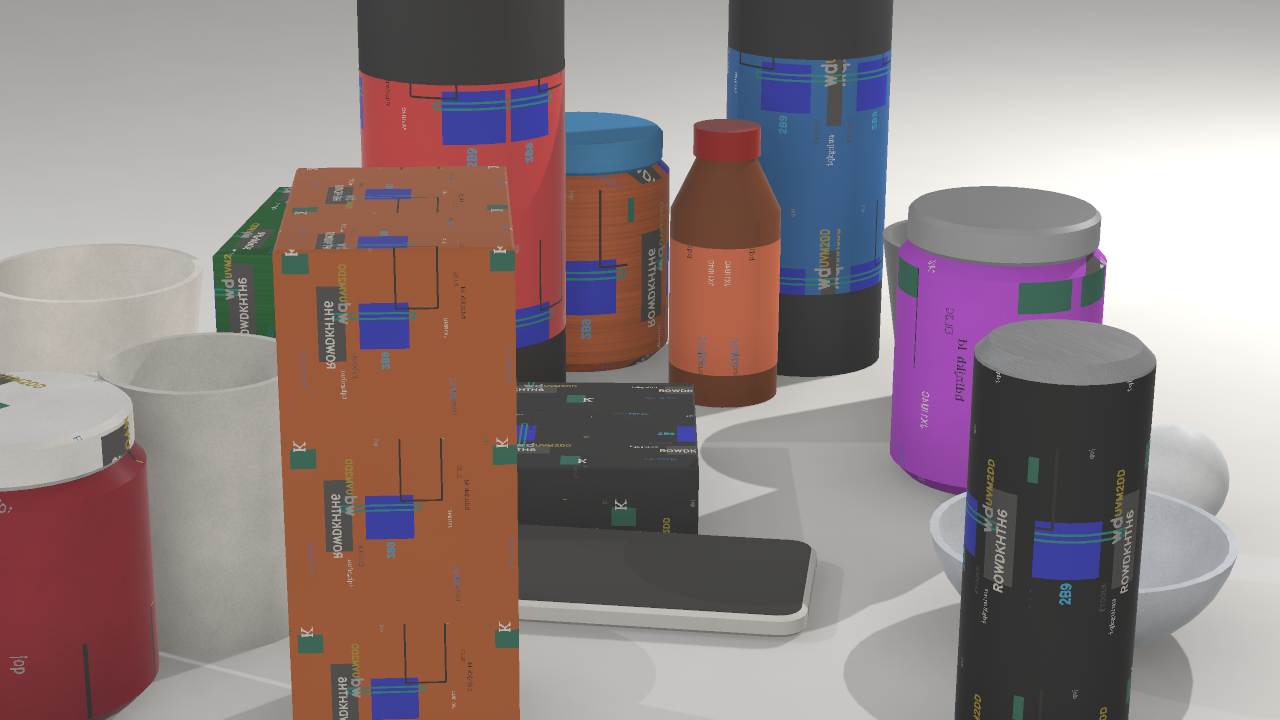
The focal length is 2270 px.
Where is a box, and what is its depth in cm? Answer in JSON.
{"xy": [399, 442], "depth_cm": 62.5}
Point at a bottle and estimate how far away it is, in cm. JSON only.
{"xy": [725, 270], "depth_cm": 100.5}
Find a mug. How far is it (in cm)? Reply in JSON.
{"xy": [210, 485], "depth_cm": 75.6}
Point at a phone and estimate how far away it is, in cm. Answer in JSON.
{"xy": [664, 580], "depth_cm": 81.7}
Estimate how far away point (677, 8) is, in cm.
211.7
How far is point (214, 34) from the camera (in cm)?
196.4
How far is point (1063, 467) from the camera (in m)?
0.655
